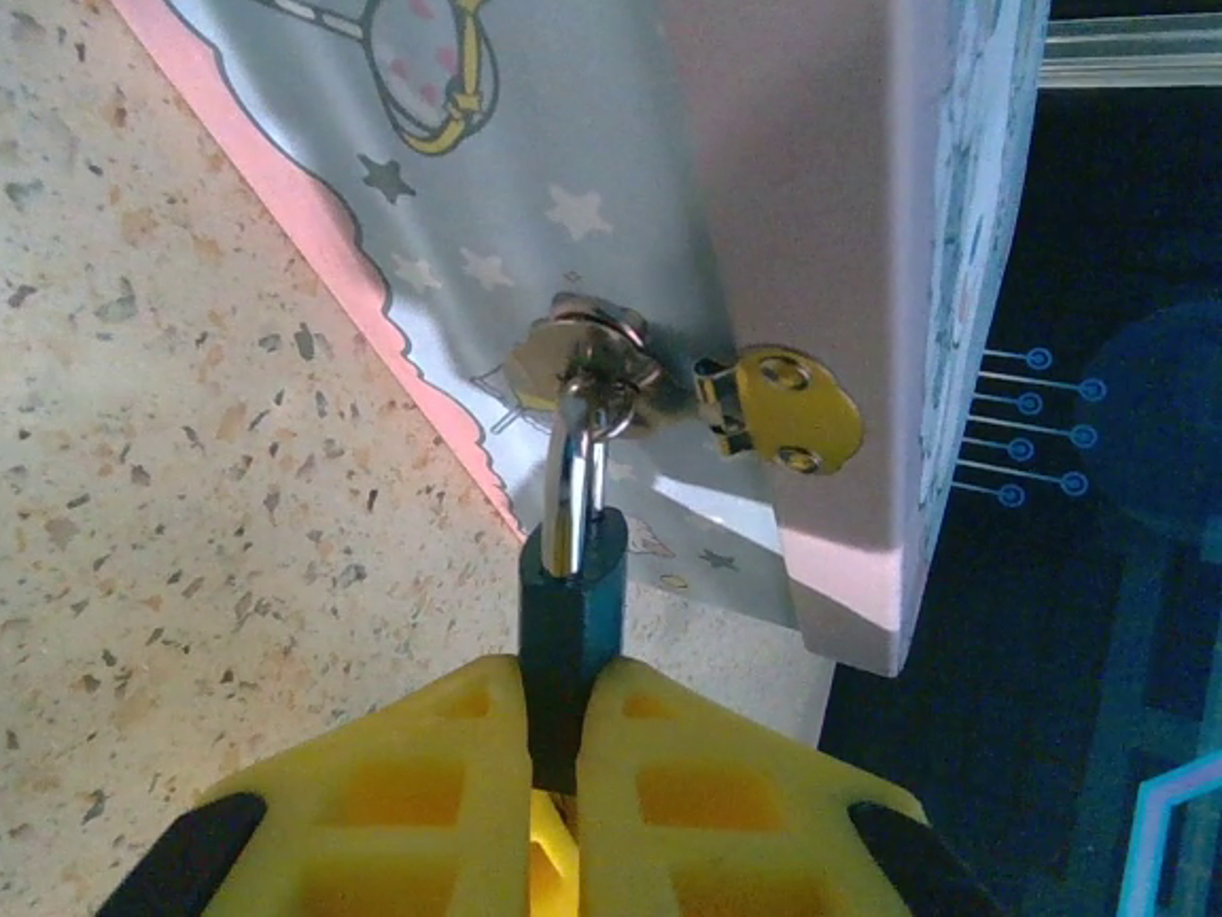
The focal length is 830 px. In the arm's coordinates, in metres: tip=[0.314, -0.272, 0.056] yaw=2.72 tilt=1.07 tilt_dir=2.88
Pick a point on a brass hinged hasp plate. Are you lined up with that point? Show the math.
Brass hinged hasp plate: pixel (781, 410)
Going straight down, the gripper lands at: (270, 601)
Offset right in the image ~ 0.013 m
Offset up in the image ~ 0.034 m
Image right, in the arm's axes = (cos(yaw), sin(yaw)) = (cos(2.72), sin(2.72)) = (-0.912, 0.409)
Image up, in the arm's axes = (-sin(yaw), cos(yaw)) = (-0.409, -0.912)
Move = offset right * image right + offset up * image up = 0.013 * (-0.912, 0.409) + 0.034 * (-0.409, -0.912) = (-0.026, -0.026) m
Target = tip + move = (0.314, -0.272) + (-0.026, -0.026) = (0.288, -0.298) m
Length of the move = sqrt((-0.026)**2 + (-0.026)**2) = 0.037 m
Lined up (within 0.02 m)? 0.037 >= 0.02, so no
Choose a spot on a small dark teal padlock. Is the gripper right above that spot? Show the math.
Small dark teal padlock: pixel (569, 586)
Going straight down, the gripper lands at: (270, 601)
Offset right in the image ~ -0.004 m
Offset up in the image ~ 0.018 m
Image right, in the arm's axes = (cos(yaw), sin(yaw)) = (cos(2.72), sin(2.72)) = (-0.912, 0.409)
Image up, in the arm's axes = (-sin(yaw), cos(yaw)) = (-0.409, -0.912)
Move = offset right * image right + offset up * image up = -0.004 * (-0.912, 0.409) + 0.018 * (-0.409, -0.912) = (-0.004, -0.018) m
Target = tip + move = (0.314, -0.272) + (-0.004, -0.018) = (0.310, -0.290) m
Length of the move = sqrt((-0.004)**2 + (-0.018)**2) = 0.018 m
Lined up (within 0.02 m)? 0.018 < 0.02, so yes
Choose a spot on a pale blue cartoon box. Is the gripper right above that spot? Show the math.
Pale blue cartoon box: pixel (756, 153)
Going straight down, the gripper lands at: (270, 601)
Offset right in the image ~ -0.007 m, ignoring height (the point only appears right of the landing spot because of the viewpoint)
Offset up in the image ~ 0.060 m
Image right, in the arm's axes = (cos(yaw), sin(yaw)) = (cos(2.72), sin(2.72)) = (-0.912, 0.409)
Image up, in the arm's axes = (-sin(yaw), cos(yaw)) = (-0.409, -0.912)
Move = offset right * image right + offset up * image up = -0.007 * (-0.912, 0.409) + 0.060 * (-0.409, -0.912) = (-0.018, -0.058) m
Target = tip + move = (0.314, -0.272) + (-0.018, -0.058) = (0.296, -0.330) m
Length of the move = sqrt((-0.018)**2 + (-0.058)**2) = 0.061 m
Lined up (within 0.02 m)? 0.061 >= 0.02, so no
